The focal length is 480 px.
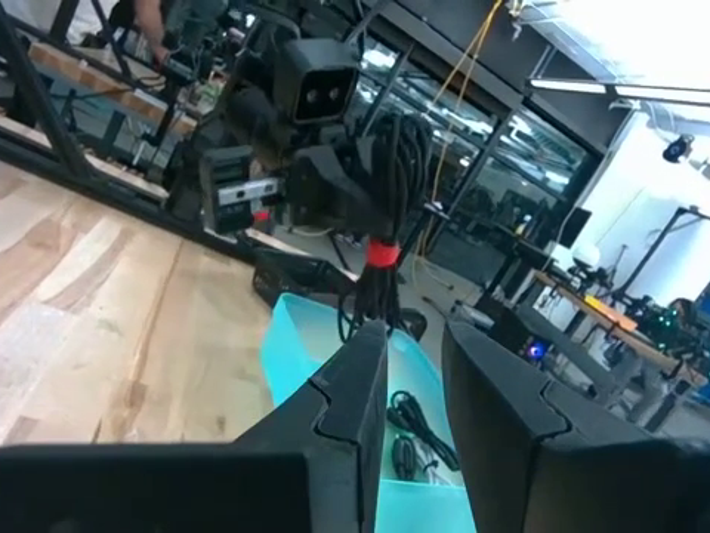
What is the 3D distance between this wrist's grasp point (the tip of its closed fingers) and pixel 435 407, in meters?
0.435

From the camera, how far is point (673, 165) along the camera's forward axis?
442.2 centimetres

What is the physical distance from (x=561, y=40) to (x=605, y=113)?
890mm

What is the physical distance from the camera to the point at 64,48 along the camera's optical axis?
1570mm

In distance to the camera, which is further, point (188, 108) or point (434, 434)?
point (188, 108)

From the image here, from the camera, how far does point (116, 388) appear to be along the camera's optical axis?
36.1 centimetres

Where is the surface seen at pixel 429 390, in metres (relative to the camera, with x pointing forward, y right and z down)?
(0.535, 0.084, 0.137)

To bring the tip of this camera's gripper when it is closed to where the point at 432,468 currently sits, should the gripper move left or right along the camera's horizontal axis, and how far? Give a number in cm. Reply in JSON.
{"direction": "right", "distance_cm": 5.6}

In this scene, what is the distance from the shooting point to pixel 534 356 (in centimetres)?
354.9

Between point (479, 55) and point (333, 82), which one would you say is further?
point (479, 55)

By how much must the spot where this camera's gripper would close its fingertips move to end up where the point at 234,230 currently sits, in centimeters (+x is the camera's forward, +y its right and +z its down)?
(21.1, -9.4, -4.2)

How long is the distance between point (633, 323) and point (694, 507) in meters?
3.995

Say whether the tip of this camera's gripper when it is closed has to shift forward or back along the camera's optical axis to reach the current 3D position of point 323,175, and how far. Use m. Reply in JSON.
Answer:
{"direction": "forward", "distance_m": 0.205}

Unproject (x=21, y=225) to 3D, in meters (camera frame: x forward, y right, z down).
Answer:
(0.497, -0.334, -0.041)

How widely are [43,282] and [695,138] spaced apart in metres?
5.383

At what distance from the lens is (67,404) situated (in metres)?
0.325

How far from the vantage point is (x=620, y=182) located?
4610 millimetres

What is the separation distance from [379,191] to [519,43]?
16.244 ft

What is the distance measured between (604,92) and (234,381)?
4.877 m

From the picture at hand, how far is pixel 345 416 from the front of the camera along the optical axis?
0.214 ft

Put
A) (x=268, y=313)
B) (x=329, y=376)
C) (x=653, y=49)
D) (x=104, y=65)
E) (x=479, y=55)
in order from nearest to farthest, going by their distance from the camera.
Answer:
(x=329, y=376) → (x=268, y=313) → (x=104, y=65) → (x=653, y=49) → (x=479, y=55)

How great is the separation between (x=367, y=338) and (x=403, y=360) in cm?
49.9

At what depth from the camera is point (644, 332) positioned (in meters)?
3.434

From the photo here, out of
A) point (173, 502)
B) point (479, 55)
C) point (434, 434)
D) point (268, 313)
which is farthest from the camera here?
point (479, 55)

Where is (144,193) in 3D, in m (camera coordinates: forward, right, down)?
(0.706, -0.302, -0.105)

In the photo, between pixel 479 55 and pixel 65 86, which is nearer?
pixel 65 86

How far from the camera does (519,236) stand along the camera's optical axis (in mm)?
4639
